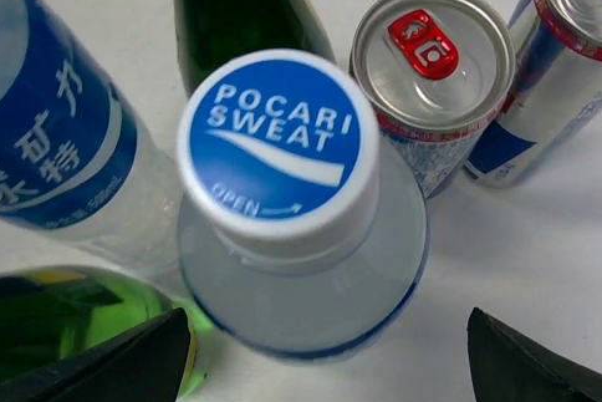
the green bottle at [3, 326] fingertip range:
9 centimeters
